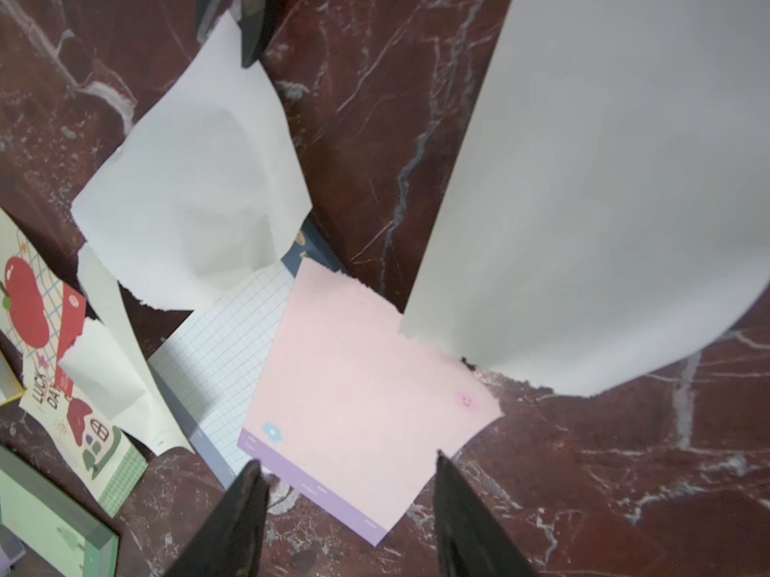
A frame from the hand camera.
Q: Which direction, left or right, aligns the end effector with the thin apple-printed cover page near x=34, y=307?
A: Left
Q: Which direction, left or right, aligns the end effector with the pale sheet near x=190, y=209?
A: Left
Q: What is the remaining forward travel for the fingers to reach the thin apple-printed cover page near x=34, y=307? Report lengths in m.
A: 0.127m
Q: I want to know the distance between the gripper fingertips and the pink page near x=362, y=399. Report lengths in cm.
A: 5.7cm
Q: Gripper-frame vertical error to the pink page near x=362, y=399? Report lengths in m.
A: 0.023m down
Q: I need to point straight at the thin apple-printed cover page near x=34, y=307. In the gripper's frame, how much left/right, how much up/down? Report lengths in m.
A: 0.207m to the left; 0.023m down
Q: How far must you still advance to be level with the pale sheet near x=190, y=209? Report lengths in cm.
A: 8.2cm
